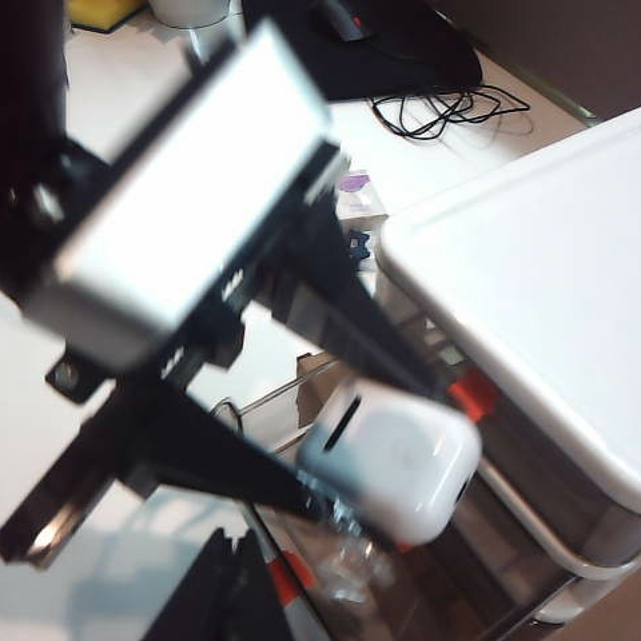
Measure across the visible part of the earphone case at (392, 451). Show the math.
Physical size ≈ 4.0 cm
Edge pixels: (354, 515), (424, 399)
Size in pixels = √((424 - 354)² + (515 - 399)²) = 135 px
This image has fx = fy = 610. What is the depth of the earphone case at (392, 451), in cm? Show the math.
Depth = focal length × physical size / size in pixels = 610 × 4.0 / 135 = 18.1 cm
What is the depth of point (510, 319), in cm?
19.5
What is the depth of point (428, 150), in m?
0.687
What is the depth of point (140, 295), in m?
0.105
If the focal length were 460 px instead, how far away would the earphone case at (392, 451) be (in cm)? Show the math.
Depth = focal length × physical size / size in pixels = 460 × 4.0 / 135 = 13.6 cm
